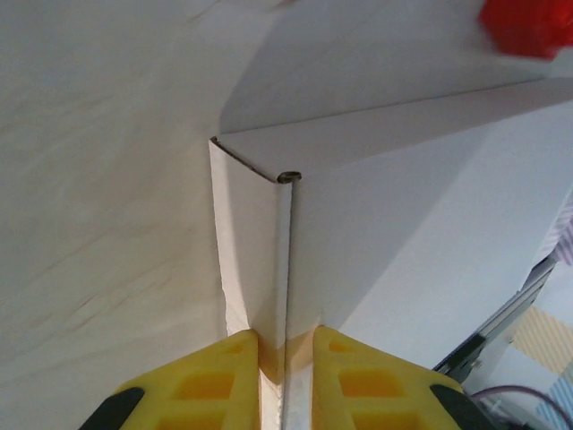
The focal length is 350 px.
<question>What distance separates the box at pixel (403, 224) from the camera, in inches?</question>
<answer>Looks like 3.7 in.</answer>
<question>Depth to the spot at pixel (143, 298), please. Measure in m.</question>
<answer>0.087 m from the camera.</answer>
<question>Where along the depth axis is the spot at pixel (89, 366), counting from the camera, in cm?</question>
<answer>8.7 cm, roughly.</answer>
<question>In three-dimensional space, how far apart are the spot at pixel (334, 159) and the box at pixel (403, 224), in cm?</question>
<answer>Roughly 3.5 cm in a straight line.</answer>
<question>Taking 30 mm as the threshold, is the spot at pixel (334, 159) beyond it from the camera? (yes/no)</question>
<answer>Yes.</answer>
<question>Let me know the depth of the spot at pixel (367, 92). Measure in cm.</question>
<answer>Roughly 10.3 cm.</answer>
